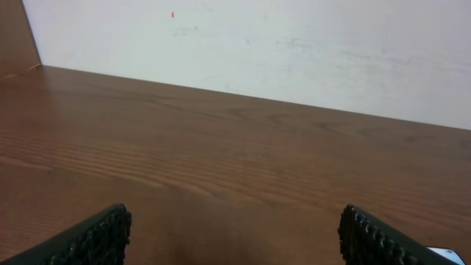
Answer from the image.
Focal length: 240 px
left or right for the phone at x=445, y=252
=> right
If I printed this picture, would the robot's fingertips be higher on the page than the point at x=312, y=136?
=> no
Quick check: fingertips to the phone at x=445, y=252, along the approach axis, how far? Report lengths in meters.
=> approx. 0.120 meters
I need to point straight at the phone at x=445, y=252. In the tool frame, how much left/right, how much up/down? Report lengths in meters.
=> right by 0.248 meters, down by 0.180 meters
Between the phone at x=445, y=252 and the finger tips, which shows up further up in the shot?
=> the finger tips
